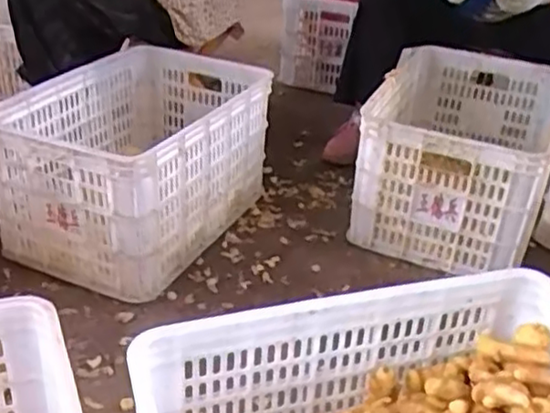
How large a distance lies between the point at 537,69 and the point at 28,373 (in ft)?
4.306

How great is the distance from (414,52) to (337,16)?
0.440 meters

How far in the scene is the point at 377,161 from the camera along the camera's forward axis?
1308 mm

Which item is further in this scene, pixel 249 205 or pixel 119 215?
pixel 249 205

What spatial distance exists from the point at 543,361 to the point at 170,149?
637mm

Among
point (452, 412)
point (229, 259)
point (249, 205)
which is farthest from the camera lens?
point (249, 205)

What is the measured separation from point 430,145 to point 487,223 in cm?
18.1

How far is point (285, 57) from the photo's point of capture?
216.2 cm

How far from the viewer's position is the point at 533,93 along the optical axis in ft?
5.312

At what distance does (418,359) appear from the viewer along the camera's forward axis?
34.72 inches

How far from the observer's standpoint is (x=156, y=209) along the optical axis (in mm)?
1142

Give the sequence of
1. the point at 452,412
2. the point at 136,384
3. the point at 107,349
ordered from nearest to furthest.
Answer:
the point at 136,384 → the point at 452,412 → the point at 107,349

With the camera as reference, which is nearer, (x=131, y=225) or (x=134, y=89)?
(x=131, y=225)

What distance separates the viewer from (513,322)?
0.897 meters

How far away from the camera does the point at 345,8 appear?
206.8cm

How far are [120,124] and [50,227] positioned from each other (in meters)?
0.413

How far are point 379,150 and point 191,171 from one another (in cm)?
35.7

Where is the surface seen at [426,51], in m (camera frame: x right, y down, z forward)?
(0.370, -0.378, 1.682)

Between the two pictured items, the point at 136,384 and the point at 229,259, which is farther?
the point at 229,259

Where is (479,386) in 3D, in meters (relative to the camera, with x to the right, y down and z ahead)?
(0.240, 0.212, 0.811)

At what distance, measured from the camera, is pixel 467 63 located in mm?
1686

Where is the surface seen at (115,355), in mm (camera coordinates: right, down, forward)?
(-249, 233, 1068)

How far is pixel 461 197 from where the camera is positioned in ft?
4.187
